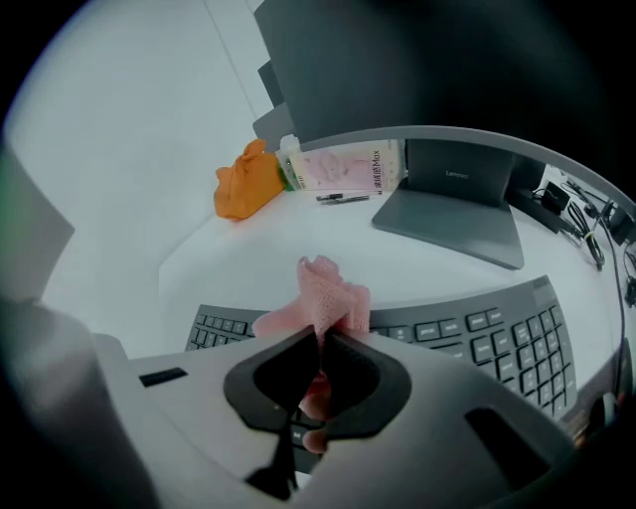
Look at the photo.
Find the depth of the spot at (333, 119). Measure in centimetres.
18.4 centimetres
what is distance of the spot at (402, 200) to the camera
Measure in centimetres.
23.2 centimetres
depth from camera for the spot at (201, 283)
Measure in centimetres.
25.6 centimetres
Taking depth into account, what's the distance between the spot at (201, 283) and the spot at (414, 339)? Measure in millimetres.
351 millimetres
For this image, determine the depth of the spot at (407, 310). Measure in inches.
4.0 inches
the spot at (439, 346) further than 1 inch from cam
Yes
